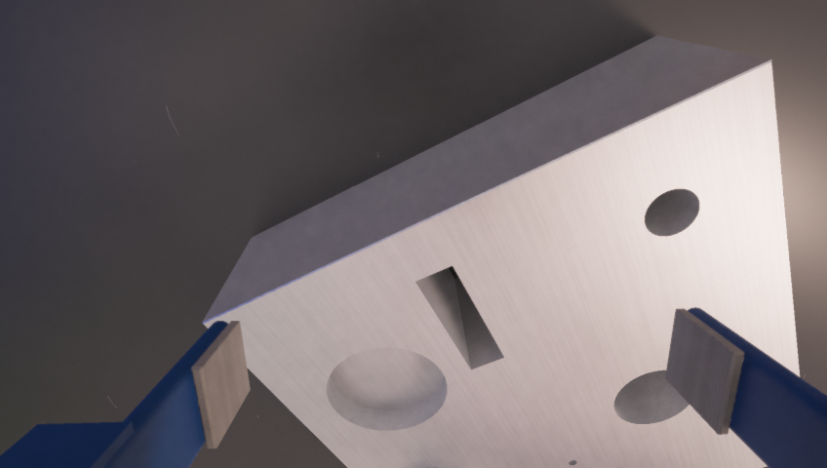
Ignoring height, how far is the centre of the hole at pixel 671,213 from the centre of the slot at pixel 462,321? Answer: 3.3 inches.
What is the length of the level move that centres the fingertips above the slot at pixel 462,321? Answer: 1.4 inches.
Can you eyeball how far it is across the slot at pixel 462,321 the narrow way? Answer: 0.6 inches.
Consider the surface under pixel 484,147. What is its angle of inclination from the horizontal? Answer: 90 deg.
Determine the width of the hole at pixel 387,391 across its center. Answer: 2.1 inches.
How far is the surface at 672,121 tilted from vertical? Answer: 90 deg.
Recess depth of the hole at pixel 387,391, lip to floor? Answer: 0.4 inches.
